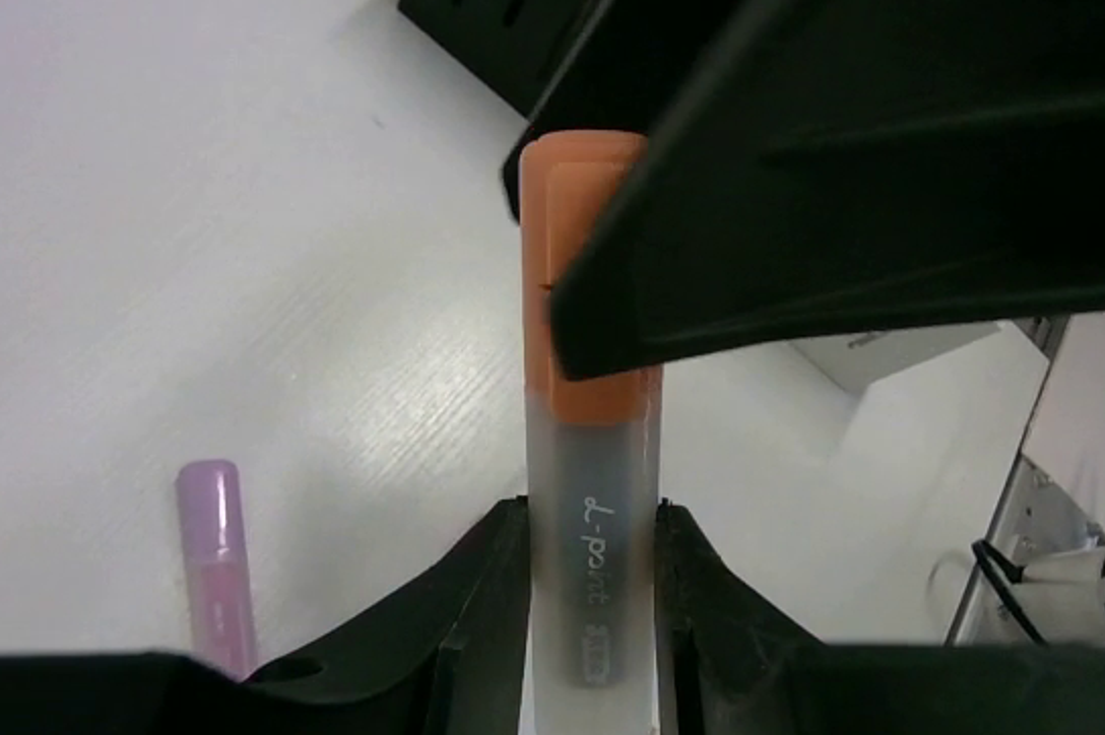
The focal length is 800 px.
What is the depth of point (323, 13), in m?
0.447
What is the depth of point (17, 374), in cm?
33.7
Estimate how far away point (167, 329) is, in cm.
36.8
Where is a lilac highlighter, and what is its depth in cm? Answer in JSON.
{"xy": [212, 518], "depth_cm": 34.3}
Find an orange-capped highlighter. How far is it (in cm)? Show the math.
Pixel: (590, 431)
Endpoints: (529, 449), (657, 445)
Apparent span = sqrt((657 - 529)^2 + (449 - 445)^2) = 128 px
Actual span ≈ 2.2 cm
Distance from the camera = focal length * actual span / apparent span = 800 * 2.2 / 128 = 13.8 cm
